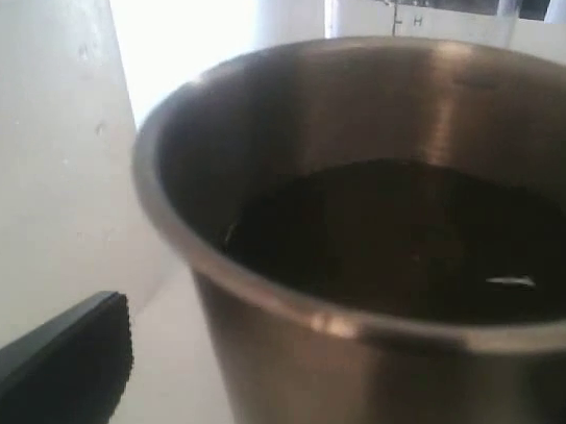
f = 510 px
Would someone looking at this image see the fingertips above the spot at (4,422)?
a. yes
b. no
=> a
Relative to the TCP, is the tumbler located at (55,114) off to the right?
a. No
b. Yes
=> a
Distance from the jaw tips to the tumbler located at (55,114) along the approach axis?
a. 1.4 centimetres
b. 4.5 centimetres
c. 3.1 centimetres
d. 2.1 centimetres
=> b
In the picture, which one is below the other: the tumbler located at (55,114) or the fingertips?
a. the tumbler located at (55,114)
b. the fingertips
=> b
